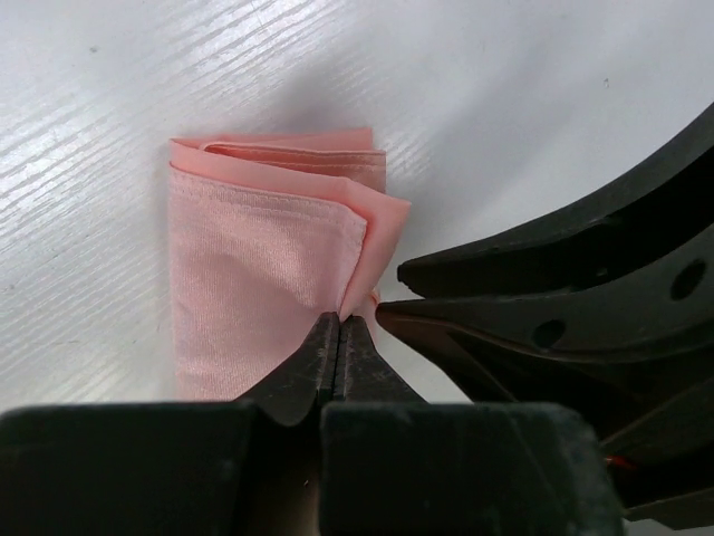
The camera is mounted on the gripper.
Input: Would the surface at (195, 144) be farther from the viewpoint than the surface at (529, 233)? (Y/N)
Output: Y.
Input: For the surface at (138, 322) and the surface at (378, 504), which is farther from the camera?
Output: The surface at (138, 322).
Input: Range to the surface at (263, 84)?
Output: 0.159 metres.
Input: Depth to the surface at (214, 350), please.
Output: 0.163 metres.
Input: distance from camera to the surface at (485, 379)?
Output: 0.142 metres.
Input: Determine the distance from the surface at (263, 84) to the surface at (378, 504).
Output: 0.160 metres.
